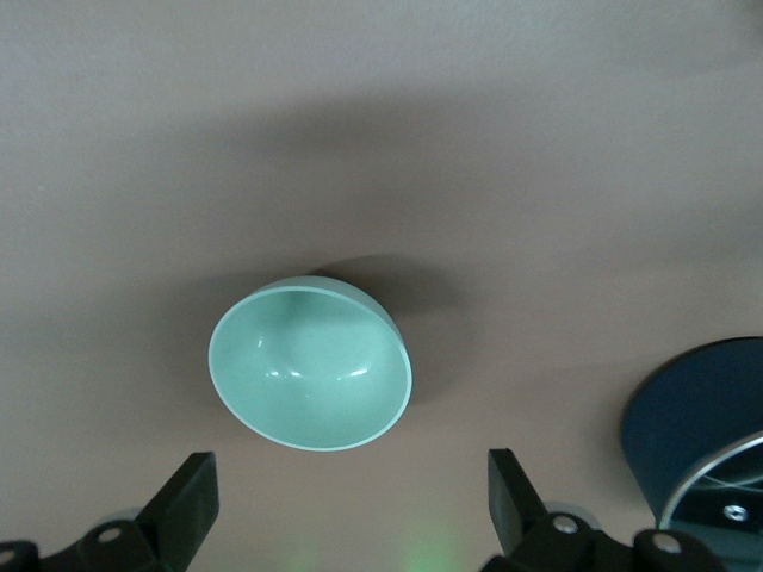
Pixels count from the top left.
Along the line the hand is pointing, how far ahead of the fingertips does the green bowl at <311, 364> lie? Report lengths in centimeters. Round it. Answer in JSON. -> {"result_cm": 19}
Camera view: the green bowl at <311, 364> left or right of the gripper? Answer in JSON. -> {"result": "left"}
